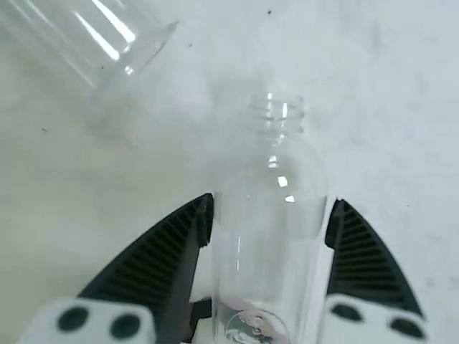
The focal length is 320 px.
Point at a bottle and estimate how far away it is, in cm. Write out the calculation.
Position in the image: (273, 190)
Edge pixels: (219, 213), (319, 229)
Size in the image = √((319 - 219)² + (229 - 213)²) = 101 px
Actual size ≈ 4.8 cm
Distance from the camera = focal length · actual size / size in the image = 320 · 4.8 / 101 = 15.2 cm
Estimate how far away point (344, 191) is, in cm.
15.3
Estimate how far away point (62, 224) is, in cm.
15.9
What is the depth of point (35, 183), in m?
0.151
